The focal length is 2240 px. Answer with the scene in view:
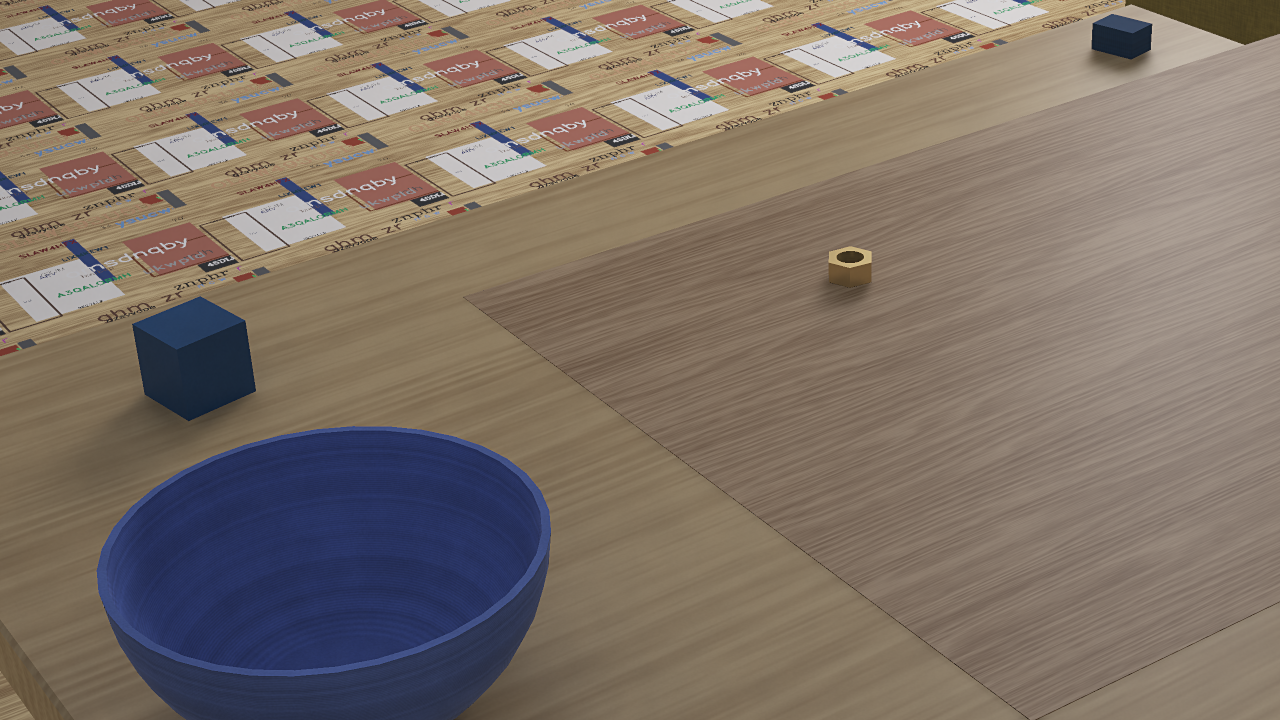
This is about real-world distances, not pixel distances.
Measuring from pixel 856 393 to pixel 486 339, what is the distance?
6.63 inches

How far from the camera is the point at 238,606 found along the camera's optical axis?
2.555 feet

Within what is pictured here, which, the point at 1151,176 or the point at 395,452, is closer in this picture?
the point at 395,452

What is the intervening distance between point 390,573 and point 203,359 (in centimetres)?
17.7

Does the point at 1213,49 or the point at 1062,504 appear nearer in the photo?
the point at 1062,504

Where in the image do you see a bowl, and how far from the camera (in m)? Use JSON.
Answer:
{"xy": [329, 577], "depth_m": 0.794}

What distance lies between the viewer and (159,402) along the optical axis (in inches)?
37.16

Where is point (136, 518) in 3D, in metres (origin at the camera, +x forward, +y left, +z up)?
(0.749, 0.168, -0.053)

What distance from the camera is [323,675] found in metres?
0.664

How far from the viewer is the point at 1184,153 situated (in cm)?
111.7

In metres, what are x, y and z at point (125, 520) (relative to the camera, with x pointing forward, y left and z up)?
(0.744, 0.171, -0.053)

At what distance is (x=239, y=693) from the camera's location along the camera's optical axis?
26.41 inches

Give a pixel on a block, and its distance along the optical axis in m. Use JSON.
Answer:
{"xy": [1121, 36], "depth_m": 1.231}

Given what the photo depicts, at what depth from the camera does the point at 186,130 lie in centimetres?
286.6

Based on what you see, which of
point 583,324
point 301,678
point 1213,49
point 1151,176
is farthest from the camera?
point 1213,49

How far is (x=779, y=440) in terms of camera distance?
2.925ft

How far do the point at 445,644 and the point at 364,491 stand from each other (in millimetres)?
132

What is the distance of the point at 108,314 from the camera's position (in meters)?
2.416

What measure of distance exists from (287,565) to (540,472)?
126 millimetres
